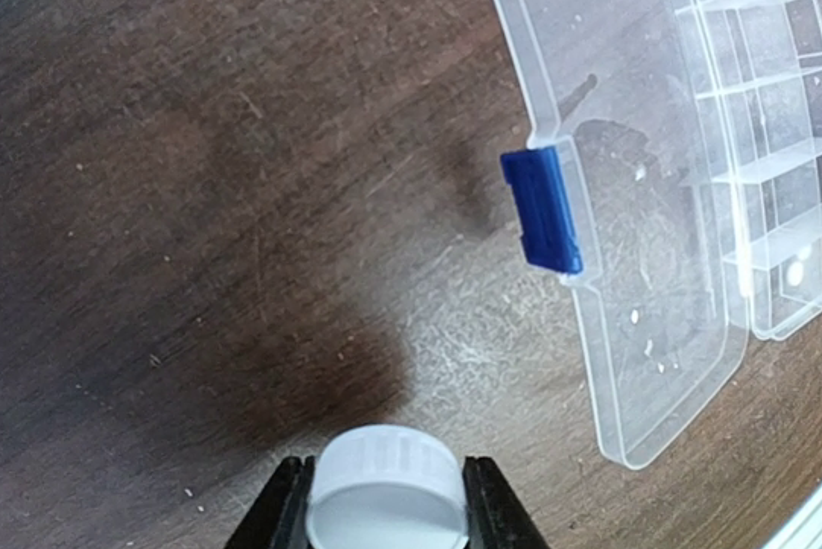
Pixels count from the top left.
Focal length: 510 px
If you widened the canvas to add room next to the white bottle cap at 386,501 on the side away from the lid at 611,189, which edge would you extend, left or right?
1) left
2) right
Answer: 1) left
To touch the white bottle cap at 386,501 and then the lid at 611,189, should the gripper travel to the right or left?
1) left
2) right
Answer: 2) right
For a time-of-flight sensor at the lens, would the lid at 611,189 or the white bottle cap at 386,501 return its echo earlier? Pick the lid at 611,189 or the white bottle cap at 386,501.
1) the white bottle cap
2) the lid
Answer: 1) the white bottle cap
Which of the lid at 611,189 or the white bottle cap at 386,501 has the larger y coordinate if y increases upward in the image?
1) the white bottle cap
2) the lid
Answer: 2) the lid
